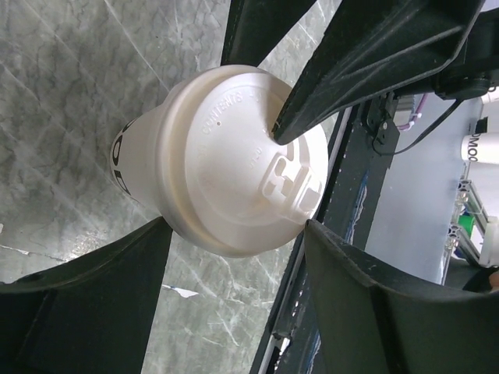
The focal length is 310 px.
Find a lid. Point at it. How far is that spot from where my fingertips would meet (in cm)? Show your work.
Where the fingertips would meet: pixel (236, 225), depth ≈ 14.9 cm
Lid: pixel (255, 188), depth ≈ 13.2 cm
Forward = object depth - fingertip depth = 13.2 - 14.9 = -1.7 cm
Right of the fingertips ≈ 0.9 cm
Down from the fingertips ≈ -1.8 cm
Straight-line distance = sqrt(forward^2 + right^2 + down^2) = sqrt((-1.7)^2 + 0.9^2 + (-1.8)^2) = 2.6 cm
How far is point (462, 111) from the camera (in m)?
0.716
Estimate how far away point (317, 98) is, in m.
0.115
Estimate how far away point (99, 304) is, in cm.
7.9
